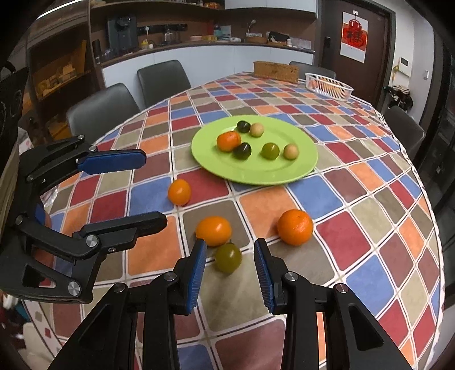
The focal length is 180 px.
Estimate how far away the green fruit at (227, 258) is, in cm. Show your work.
Real span ~ 2.6 cm
Edge pixels: (217, 248), (237, 268)
Apparent span = sqrt((237 - 217)**2 + (268 - 248)**2) = 28 px
Depth = focal length * real span / apparent span = 180 * 2.6 / 28 = 16.7 cm
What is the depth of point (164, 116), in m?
0.438
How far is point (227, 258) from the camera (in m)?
0.154
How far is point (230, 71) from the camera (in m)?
1.623
